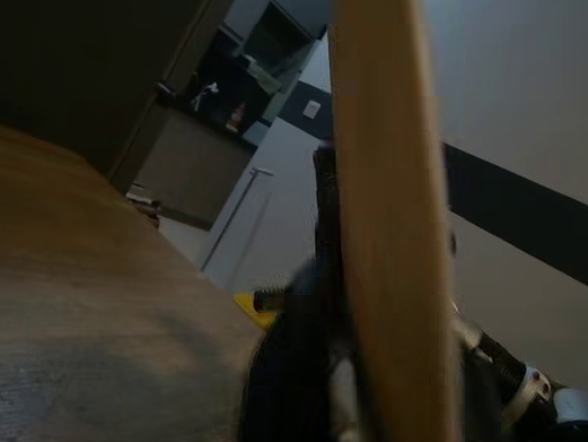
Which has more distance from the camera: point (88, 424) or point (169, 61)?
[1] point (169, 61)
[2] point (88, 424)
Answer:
1
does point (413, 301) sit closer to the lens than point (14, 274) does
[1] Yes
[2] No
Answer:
1
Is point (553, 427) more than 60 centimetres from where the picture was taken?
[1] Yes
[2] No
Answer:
2
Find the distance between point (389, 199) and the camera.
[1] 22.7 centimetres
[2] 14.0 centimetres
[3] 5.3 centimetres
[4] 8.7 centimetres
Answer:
4
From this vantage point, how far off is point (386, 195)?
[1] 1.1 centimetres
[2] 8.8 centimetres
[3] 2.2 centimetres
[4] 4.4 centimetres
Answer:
2
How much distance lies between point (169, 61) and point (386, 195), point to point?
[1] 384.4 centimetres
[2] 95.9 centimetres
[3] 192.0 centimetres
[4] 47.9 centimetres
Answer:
2
